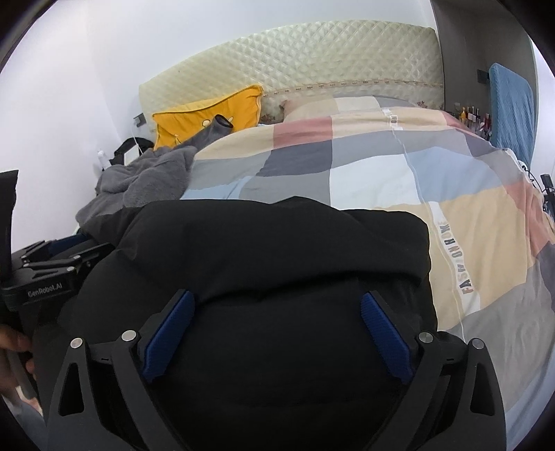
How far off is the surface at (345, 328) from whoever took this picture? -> 0.100 m
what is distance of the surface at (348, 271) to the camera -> 0.121 m
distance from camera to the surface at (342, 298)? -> 0.115 m
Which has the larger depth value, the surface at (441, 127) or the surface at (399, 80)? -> the surface at (399, 80)
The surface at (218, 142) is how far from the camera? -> 0.649 m
